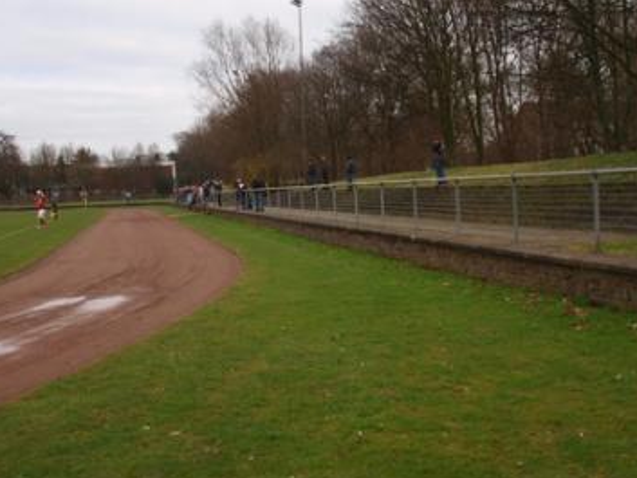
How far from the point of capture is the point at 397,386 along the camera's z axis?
228 inches

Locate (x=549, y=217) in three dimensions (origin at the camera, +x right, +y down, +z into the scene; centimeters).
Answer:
(403, -38, 1210)

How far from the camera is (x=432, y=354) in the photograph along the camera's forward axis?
679 cm

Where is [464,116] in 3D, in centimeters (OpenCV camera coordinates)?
(818, -686, 3898)

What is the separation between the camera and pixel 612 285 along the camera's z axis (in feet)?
27.0

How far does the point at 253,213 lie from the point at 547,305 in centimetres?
2779

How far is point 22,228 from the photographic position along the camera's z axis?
40875 millimetres

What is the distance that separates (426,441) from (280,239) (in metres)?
20.1

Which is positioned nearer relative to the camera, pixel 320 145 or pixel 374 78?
pixel 374 78

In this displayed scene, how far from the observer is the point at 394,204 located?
57.4ft

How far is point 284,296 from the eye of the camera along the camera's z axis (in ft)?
36.7

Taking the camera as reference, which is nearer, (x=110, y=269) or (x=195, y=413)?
(x=195, y=413)

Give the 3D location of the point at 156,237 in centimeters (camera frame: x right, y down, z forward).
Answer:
(-652, -8, 2887)

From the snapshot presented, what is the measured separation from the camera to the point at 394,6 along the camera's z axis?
35.2 metres

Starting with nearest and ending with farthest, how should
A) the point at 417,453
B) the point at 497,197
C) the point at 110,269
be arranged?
the point at 417,453
the point at 497,197
the point at 110,269

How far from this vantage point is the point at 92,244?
26.4 m

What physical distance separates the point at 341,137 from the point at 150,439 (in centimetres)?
5482

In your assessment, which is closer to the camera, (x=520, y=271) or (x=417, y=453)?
(x=417, y=453)

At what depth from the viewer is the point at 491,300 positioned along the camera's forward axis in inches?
377

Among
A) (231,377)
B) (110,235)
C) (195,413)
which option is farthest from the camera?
(110,235)

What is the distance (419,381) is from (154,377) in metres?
2.48

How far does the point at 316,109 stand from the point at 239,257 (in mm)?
42326

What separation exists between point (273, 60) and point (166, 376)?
5801cm
